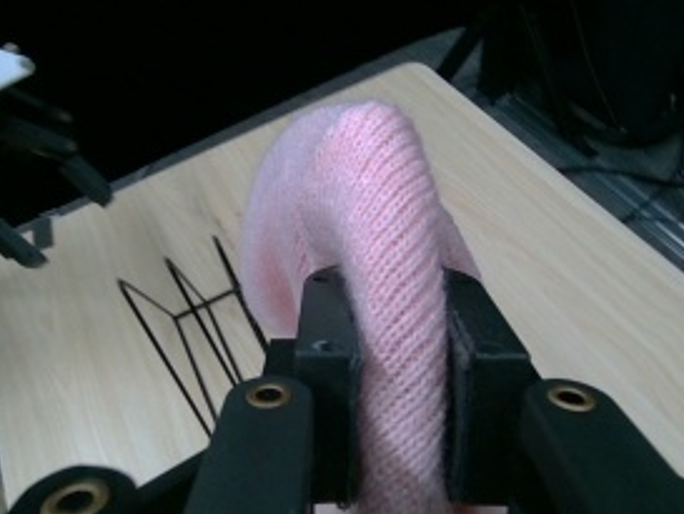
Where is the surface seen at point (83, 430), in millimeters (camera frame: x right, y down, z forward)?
(-220, 148, 456)

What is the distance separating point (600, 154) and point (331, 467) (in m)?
1.611

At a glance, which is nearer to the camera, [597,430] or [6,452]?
[597,430]

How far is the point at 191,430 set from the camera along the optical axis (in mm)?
447

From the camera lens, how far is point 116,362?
0.493 metres

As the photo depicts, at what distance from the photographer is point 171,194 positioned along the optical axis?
61.6cm

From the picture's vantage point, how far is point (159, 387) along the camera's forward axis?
0.474 metres

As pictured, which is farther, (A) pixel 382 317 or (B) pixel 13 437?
(B) pixel 13 437

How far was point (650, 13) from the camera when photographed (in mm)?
1240

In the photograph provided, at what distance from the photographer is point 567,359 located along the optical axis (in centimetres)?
45.5

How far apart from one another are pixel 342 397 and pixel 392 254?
0.022m

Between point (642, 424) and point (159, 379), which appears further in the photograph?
point (159, 379)

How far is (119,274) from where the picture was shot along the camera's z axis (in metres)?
0.554

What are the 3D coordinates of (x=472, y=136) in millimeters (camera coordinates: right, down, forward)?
(148, -137, 625)

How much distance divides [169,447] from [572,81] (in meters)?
1.455

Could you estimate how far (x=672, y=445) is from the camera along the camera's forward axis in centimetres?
40.7

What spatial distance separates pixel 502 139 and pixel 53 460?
1.790 feet
